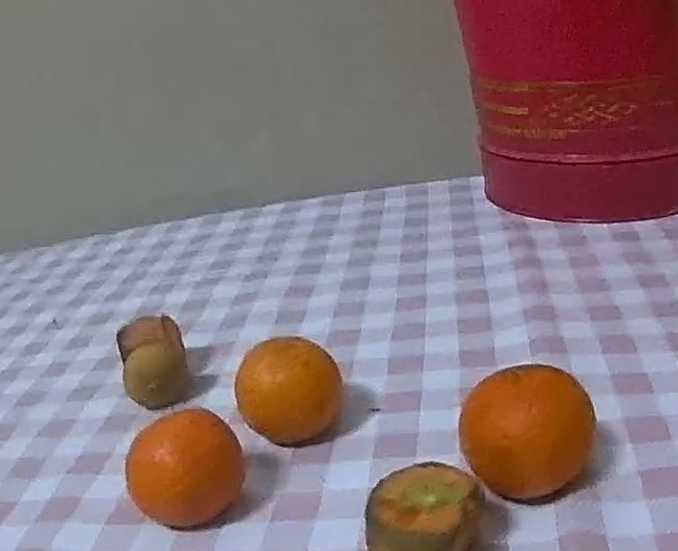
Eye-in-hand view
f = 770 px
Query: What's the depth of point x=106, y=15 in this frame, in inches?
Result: approximately 22.3 in
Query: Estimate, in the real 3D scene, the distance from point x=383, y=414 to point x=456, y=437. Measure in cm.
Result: approximately 3.2 cm
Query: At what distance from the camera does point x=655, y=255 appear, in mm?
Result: approximately 370 mm
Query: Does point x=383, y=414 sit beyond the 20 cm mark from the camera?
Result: yes
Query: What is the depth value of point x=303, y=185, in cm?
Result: approximately 59.9 cm
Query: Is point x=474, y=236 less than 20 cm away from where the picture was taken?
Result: no
